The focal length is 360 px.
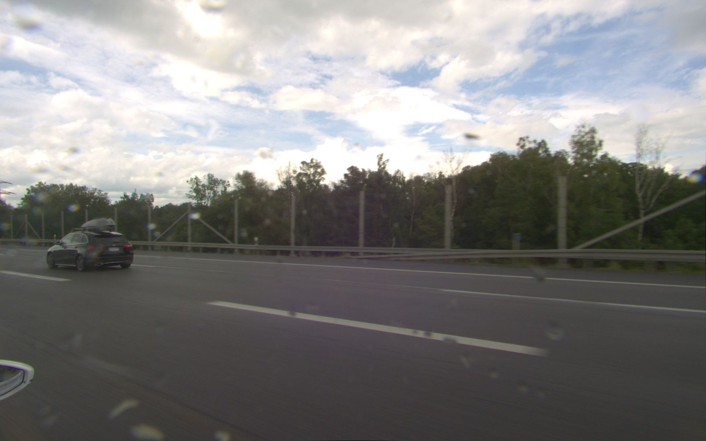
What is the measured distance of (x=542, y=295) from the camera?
8.23 m

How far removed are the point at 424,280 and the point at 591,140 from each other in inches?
1827

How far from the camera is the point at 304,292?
8545 mm

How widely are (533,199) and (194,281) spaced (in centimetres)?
4862

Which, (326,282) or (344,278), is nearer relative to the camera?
(326,282)

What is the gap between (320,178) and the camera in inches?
2601

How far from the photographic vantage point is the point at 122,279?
10.8 meters

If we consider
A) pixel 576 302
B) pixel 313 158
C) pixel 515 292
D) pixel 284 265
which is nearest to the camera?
pixel 576 302

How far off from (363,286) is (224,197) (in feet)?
166

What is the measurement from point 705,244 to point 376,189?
37595 millimetres

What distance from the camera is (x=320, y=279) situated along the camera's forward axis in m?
10.8

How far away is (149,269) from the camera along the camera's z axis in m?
14.2

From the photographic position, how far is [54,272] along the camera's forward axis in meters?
13.1

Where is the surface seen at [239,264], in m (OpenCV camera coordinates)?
(-5.05, 1.57, 16.02)

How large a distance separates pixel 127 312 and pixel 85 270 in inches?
367

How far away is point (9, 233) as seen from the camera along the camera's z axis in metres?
56.6

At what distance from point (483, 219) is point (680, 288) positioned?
42312mm

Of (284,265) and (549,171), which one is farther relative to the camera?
(549,171)

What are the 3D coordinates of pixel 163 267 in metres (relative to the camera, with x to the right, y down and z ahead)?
(-7.77, 1.58, 14.78)

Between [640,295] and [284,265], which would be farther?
[284,265]

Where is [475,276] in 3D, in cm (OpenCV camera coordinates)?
(403, 155, 1188)

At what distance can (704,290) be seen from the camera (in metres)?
8.94

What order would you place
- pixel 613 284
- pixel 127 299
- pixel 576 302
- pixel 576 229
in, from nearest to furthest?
pixel 576 302
pixel 127 299
pixel 613 284
pixel 576 229
